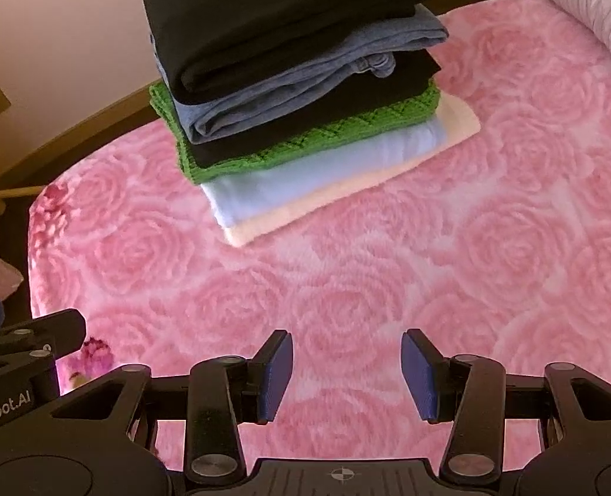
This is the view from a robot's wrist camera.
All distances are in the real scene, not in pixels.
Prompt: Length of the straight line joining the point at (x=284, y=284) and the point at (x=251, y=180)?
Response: 11.5 cm

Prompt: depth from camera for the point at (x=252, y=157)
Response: 41.1 cm

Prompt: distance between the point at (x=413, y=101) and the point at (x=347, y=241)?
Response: 16.8 cm

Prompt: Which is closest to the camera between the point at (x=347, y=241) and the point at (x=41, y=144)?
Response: the point at (x=347, y=241)

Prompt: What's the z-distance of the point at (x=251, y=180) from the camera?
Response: 42.7 cm

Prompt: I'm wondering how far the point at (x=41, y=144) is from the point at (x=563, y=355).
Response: 163.4 cm

